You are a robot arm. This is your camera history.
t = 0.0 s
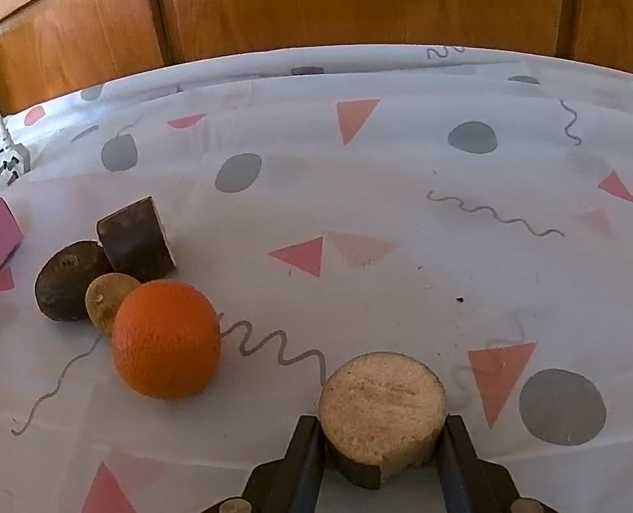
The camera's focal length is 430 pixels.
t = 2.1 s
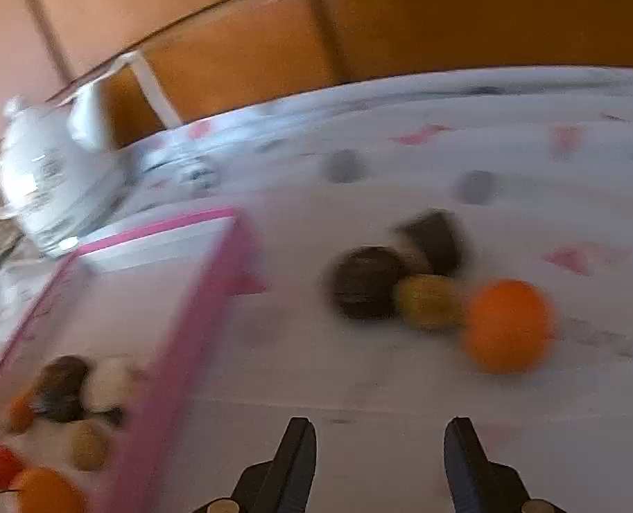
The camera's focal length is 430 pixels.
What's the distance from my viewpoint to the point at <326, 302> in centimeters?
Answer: approx. 22.4 cm
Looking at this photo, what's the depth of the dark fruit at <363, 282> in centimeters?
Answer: approx. 19.9 cm
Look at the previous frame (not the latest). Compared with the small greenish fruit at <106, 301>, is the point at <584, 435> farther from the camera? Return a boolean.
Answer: false
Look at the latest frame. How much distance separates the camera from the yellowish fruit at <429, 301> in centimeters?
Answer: approx. 17.9 cm
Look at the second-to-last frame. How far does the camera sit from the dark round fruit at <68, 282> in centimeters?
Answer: approx. 16.1 cm
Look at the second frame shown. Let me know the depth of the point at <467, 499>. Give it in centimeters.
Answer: approx. 7.7 cm
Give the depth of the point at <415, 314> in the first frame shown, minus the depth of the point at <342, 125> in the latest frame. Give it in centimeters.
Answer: -24.1 cm
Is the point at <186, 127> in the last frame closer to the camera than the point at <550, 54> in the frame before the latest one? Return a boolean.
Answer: false
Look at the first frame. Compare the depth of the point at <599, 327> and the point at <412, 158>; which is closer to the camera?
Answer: the point at <599, 327>
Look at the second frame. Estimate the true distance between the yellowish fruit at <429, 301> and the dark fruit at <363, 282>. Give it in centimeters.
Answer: approx. 3.4 cm
